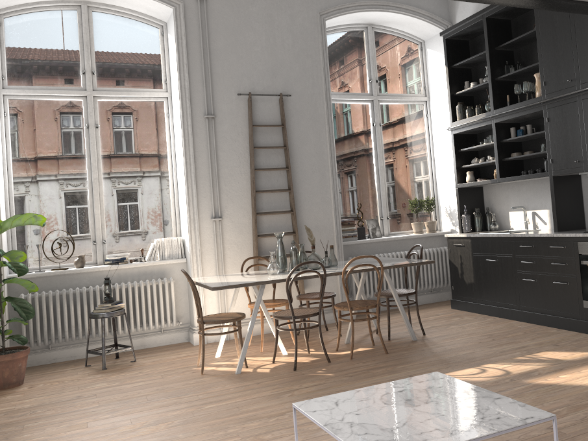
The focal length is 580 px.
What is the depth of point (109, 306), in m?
5.747
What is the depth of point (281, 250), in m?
5.680
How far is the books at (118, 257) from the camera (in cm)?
631.7
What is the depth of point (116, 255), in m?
6.335
